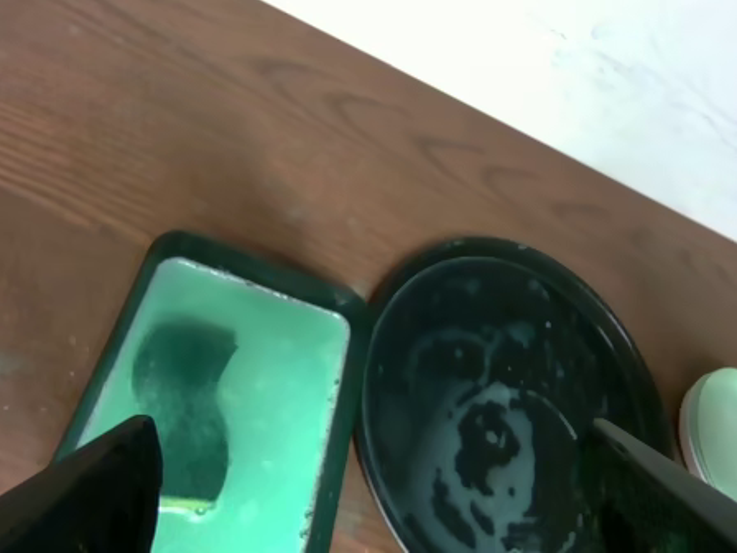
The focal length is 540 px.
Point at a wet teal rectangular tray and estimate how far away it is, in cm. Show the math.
Location: (231, 357)
Edges: (98, 366), (346, 454)
Apparent size = sqrt((346 - 98)^2 + (454 - 366)^2) = 263 px
Physical size ≈ 19.6 cm
Depth = focal length * physical size / apparent size = 540 * 19.6 / 263 = 40.2 cm
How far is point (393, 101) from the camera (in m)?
0.634
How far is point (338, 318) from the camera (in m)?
0.473
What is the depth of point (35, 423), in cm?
35.5
